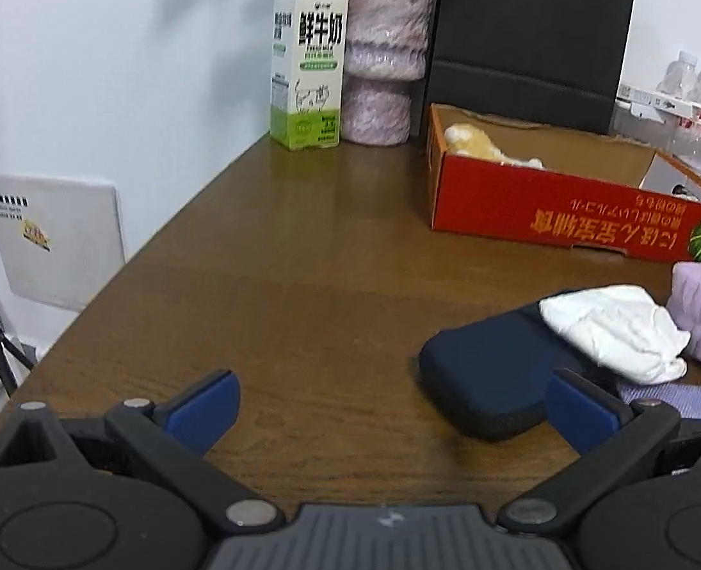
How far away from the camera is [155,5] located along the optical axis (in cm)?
65.3

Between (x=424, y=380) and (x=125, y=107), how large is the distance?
768 millimetres

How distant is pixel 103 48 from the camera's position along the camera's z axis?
0.700 meters

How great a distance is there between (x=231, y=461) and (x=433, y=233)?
273 mm

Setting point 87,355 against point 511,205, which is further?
point 511,205

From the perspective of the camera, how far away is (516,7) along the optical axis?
50.0 cm

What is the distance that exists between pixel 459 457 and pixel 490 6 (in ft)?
1.756

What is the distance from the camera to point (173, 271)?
0.326 m

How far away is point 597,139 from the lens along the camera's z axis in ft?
1.792

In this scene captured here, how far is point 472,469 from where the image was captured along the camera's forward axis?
20.3 cm

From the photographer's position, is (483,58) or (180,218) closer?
(180,218)

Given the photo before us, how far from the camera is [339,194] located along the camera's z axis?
46.7 centimetres

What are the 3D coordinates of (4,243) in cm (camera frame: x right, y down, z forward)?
(-86.7, -8.6, 95.8)

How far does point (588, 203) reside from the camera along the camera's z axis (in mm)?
373

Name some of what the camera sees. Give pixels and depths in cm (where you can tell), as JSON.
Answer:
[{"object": "red cardboard box", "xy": [575, 207], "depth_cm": 37.8}, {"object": "flat purple cloth", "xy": [677, 398]}, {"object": "black paper bag", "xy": [530, 34], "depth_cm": 51.3}, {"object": "crumpled white cloth", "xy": [613, 329], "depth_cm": 22.3}, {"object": "dark navy case", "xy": [491, 374], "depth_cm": 22.2}, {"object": "milk carton", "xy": [308, 60], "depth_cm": 52.8}]

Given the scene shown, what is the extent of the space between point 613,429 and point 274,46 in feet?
1.939

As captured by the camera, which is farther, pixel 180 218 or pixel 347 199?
pixel 347 199

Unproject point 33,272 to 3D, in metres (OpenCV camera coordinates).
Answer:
(-0.780, -0.018, 0.985)
